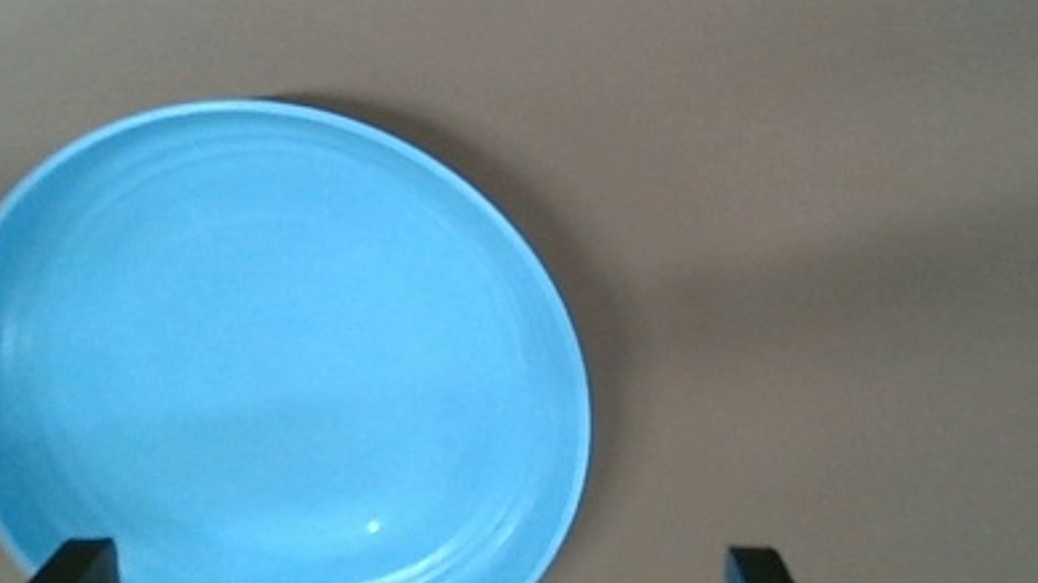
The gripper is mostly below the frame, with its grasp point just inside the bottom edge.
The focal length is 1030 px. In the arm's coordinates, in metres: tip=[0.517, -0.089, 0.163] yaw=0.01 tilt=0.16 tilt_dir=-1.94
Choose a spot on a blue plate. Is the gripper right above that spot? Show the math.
Blue plate: at (267, 392)
Where the gripper would land: (487, 262)
Offset right in the picture ≈ -0.072 m
Offset up in the picture ≈ -0.046 m
Picture right, in the arm's axes = (cos(yaw), sin(yaw)) = (cos(0.01), sin(0.01)) = (1.000, 0.010)
Picture up, in the arm's axes = (-sin(yaw), cos(yaw)) = (-0.010, 1.000)
Move = offset right · picture right + offset up · picture up = -0.072 · (1.000, 0.010) + (-0.046) · (-0.010, 1.000) = (-0.072, -0.047) m
New position = tip + move = (0.517, -0.089) + (-0.072, -0.047) = (0.445, -0.136) m
Length of the move = √((-0.072)² + (-0.047)²) = 0.086 m
Lined up (within 0.02 m)? 0.086 ≥ 0.02, so no
